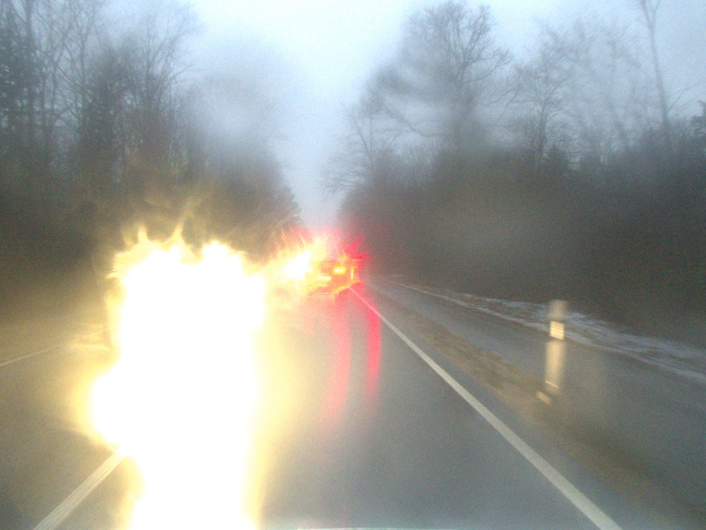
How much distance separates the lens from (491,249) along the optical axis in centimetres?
4368

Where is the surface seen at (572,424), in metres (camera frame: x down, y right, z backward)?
(1.50, 2.17, -7.25)

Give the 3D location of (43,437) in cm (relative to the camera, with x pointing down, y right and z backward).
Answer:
(144, -271, -633)

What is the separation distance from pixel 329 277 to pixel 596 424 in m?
18.9

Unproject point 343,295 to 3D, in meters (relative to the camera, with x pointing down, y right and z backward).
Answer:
(1.03, -0.36, -25.96)

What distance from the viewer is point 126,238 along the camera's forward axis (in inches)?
1848

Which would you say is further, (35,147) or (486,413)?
(35,147)

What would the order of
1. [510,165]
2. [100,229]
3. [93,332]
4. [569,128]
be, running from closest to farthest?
1. [93,332]
2. [569,128]
3. [100,229]
4. [510,165]

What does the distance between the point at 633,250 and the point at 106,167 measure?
94.1 ft

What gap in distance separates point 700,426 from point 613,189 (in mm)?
19446

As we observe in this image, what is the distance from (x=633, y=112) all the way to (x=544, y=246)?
17259mm

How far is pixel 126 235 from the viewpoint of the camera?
154 ft

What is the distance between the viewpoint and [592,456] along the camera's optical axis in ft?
20.1

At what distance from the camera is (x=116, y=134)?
40.1 metres

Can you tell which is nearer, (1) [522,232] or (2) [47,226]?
(2) [47,226]

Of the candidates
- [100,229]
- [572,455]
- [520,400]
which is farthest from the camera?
[100,229]

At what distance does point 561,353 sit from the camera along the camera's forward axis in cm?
845

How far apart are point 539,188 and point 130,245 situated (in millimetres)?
31518

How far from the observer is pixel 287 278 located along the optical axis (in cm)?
2585

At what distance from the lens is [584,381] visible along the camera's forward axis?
8328mm

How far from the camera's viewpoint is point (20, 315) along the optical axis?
23.8 meters

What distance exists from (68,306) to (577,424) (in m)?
23.8

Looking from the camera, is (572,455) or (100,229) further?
(100,229)
